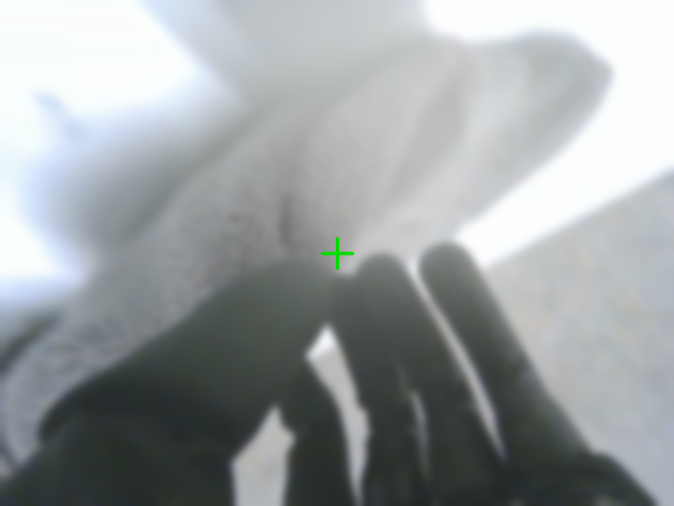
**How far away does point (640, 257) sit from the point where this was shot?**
around 63.5 cm

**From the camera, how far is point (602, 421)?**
around 60.9 cm

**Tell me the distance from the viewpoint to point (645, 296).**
around 62.1 cm

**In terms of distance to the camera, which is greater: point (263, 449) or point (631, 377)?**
point (263, 449)

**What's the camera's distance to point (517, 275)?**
around 70.3 cm

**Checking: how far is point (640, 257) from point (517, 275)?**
around 17.9 cm

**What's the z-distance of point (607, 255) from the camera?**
around 65.4 cm

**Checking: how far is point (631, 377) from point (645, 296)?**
around 12.4 cm

